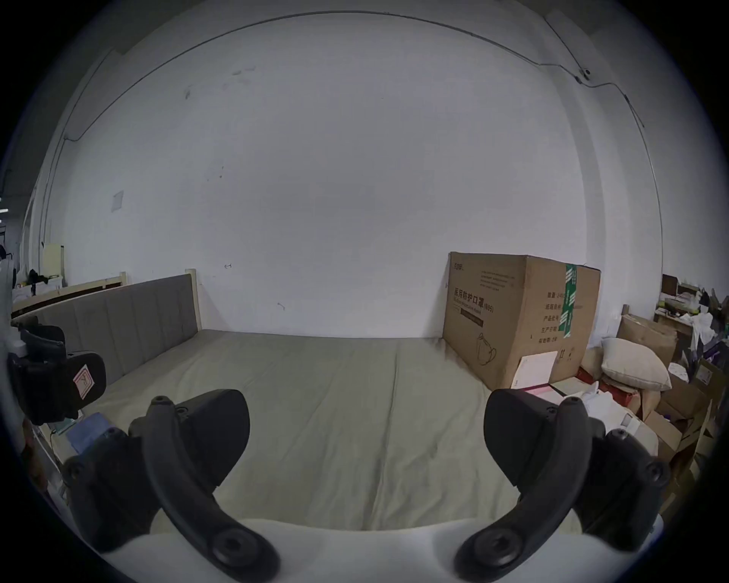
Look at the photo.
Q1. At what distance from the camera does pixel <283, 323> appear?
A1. 114.5 centimeters from the camera.

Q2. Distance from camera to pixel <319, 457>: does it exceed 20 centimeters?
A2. yes

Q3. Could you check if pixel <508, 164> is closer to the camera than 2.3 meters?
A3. yes

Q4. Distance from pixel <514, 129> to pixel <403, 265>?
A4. My estimate is 126.8 centimeters.

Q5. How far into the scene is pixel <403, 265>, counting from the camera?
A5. Pixel <403, 265> sits about 112.3 centimeters away.

